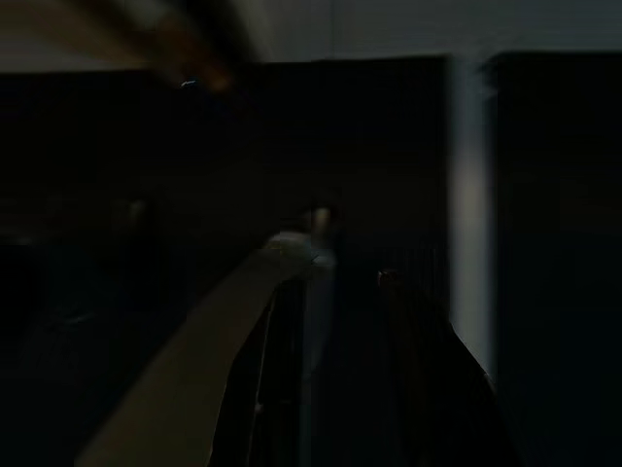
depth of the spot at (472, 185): 55 centimeters
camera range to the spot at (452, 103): 55 centimeters
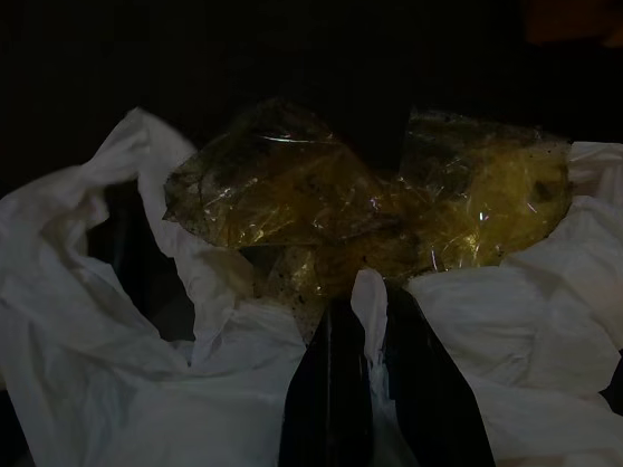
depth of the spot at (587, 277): 11 centimeters
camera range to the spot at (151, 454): 10 centimeters
